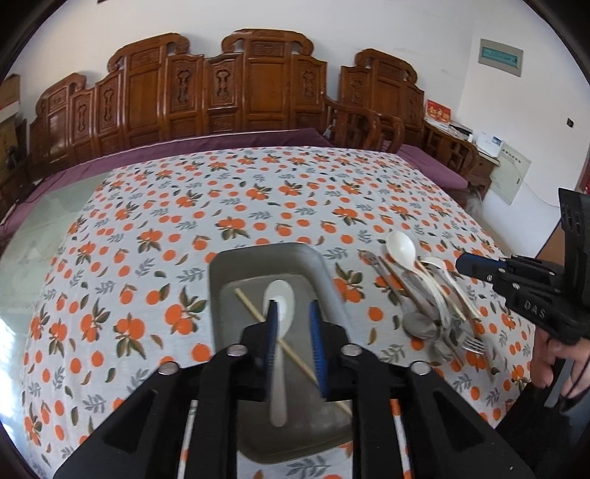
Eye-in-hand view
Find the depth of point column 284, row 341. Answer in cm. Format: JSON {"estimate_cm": 22.6}
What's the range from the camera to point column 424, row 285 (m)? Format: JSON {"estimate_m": 0.303}
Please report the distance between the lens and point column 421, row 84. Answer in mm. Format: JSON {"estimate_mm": 1181}
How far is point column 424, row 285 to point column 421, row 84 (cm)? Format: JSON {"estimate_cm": 177.1}
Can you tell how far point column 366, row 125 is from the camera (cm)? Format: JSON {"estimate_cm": 80.3}
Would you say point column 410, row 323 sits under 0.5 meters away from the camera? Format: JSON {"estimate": true}
